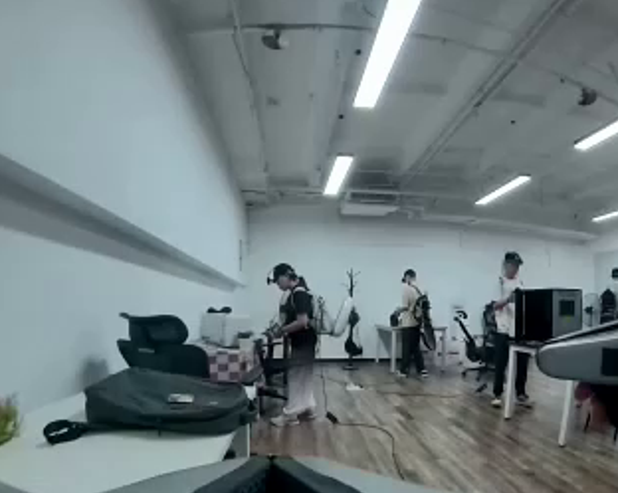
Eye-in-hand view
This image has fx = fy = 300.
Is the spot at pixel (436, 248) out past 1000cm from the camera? no
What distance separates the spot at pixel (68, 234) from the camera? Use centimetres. 101.6
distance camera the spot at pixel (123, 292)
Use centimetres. 145.3
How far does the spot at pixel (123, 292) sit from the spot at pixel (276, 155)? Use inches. 133.0
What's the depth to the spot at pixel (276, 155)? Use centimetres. 439.4
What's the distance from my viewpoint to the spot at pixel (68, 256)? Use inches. 39.5
